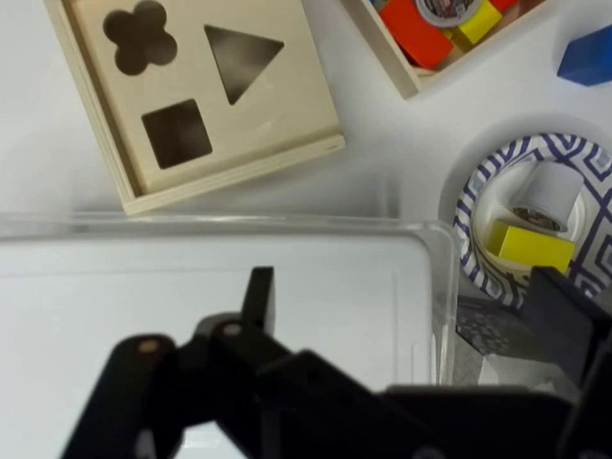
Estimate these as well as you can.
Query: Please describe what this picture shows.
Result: The picture shows a white surface holding a wooden shape sorter, a clear plastic bin, a patterned bowl with a yellow block and a small cup in it, and a wooden tray of colourful items, with dark gripper parts in the foreground.
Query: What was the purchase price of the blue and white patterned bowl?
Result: The price of the bowl cannot be determined from the photo.
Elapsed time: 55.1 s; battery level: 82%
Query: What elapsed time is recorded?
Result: 55.1 s
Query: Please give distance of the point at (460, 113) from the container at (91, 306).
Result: Close to 30.8 centimetres.
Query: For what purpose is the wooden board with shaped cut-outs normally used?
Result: It is normally used as a shape-sorting toy in which pieces are fitted through matching holes.
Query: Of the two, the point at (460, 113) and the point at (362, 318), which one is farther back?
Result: Farther: the point at (460, 113)
